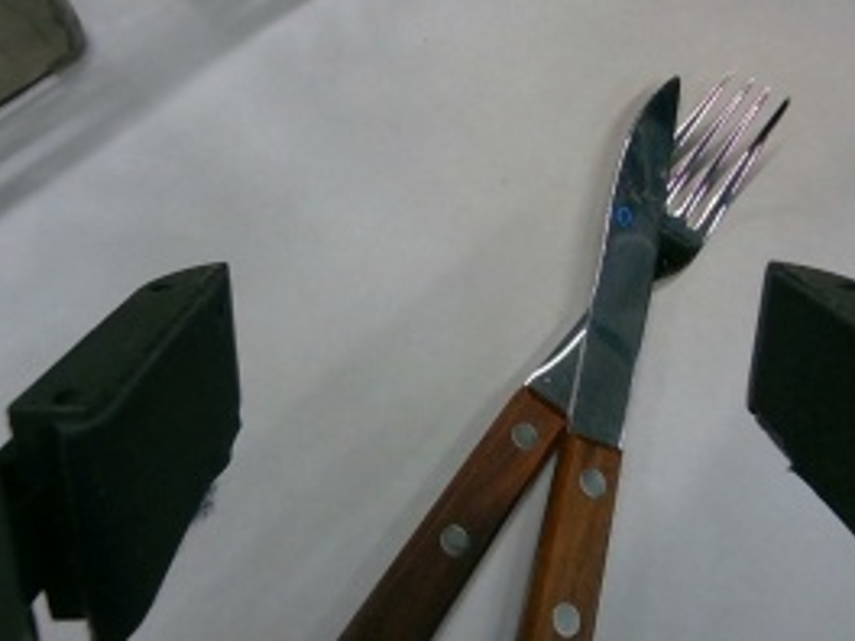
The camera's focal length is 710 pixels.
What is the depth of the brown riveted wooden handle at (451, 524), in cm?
14.2
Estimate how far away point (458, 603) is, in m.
0.148
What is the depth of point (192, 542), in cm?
14.8
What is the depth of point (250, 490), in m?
0.153
